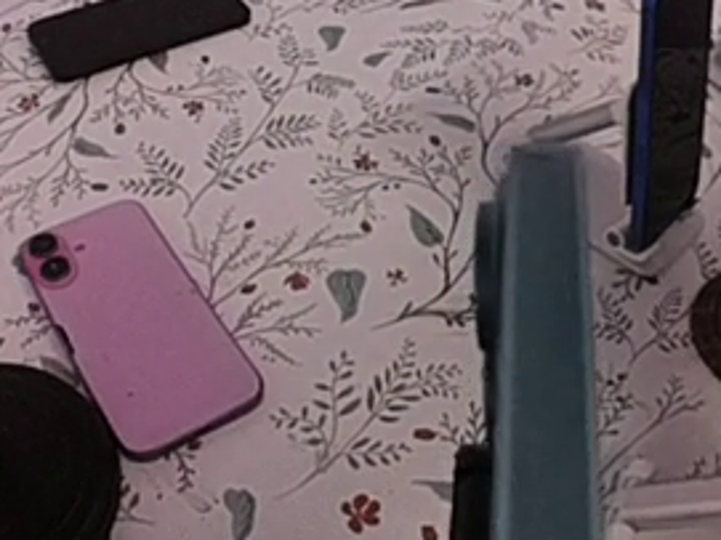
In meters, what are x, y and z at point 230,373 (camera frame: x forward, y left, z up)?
(0.403, 0.059, -0.046)

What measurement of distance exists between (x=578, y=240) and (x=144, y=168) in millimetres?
444

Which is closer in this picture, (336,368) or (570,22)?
(336,368)

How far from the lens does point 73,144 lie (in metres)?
0.51

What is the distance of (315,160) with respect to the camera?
513mm

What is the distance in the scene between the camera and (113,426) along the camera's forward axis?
0.38 meters

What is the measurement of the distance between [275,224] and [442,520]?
18.5cm

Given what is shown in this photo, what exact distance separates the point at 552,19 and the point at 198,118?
0.27m

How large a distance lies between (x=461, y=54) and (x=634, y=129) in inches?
8.34

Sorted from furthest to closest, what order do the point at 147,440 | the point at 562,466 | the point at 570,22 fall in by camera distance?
the point at 570,22
the point at 147,440
the point at 562,466

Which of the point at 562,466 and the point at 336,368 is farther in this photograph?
the point at 336,368

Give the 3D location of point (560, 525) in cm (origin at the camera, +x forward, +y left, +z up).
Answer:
(6.8, -1.5, -2.0)

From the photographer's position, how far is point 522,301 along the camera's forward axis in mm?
80

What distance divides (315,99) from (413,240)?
13.0 centimetres

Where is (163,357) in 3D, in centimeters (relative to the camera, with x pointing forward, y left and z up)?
(40.7, 9.0, -4.0)

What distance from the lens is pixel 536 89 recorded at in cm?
57.3

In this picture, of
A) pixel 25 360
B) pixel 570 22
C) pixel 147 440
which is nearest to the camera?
pixel 147 440

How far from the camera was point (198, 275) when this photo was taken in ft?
1.48

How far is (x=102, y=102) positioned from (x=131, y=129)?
0.04 metres

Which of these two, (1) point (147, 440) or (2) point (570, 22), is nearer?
(1) point (147, 440)

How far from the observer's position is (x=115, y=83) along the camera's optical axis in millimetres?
553

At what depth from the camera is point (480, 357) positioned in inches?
16.60

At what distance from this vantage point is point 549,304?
0.263ft
